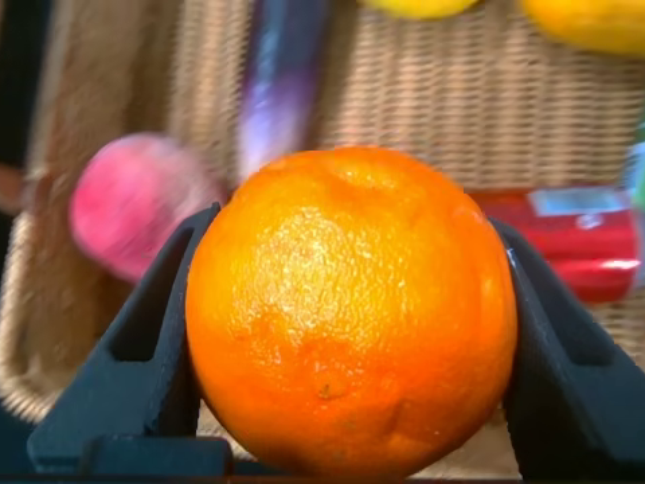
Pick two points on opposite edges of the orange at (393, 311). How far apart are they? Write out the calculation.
Physical size ≈ 6.6 cm
Opposite edges: (187, 311), (515, 311)
Size in pixels = 515 - 187 = 328 px
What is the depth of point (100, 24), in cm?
22.1
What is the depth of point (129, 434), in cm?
7.0
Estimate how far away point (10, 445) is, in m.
0.247
